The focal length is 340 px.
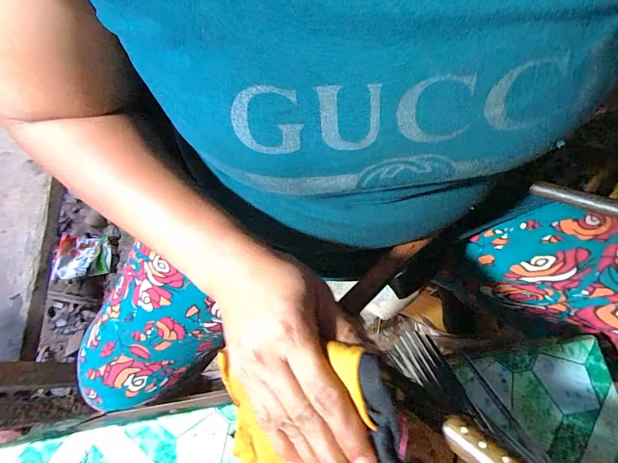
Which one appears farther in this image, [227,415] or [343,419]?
[227,415]

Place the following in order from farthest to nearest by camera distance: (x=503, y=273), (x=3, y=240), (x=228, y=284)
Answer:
(x=3, y=240), (x=503, y=273), (x=228, y=284)

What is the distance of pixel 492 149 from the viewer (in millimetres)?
195

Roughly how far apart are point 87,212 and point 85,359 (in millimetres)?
698

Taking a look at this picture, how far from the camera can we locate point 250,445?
0.267 metres

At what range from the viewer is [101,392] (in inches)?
15.60

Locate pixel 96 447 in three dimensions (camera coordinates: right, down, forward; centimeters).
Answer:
(-17.9, 18.2, 29.1)

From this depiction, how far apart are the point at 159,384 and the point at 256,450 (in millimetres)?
210

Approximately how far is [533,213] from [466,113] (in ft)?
0.764

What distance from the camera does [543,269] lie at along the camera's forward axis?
0.345 meters

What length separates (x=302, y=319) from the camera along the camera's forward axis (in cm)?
19.2

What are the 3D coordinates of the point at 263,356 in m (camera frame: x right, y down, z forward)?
(-0.026, 0.070, 0.193)

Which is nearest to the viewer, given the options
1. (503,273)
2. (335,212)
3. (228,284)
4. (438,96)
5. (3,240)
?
(438,96)

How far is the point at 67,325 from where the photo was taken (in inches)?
35.53

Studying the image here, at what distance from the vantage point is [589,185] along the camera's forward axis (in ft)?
1.109

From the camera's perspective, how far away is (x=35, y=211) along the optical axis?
28.28 inches

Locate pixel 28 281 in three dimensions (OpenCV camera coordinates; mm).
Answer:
(-540, 96, 663)

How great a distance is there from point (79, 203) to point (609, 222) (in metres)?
1.144

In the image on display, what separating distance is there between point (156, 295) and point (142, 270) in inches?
1.47

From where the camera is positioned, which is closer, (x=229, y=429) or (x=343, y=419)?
(x=343, y=419)

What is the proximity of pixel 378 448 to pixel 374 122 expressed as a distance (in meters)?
0.172

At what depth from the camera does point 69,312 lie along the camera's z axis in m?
0.904

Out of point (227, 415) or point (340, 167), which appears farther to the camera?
point (227, 415)
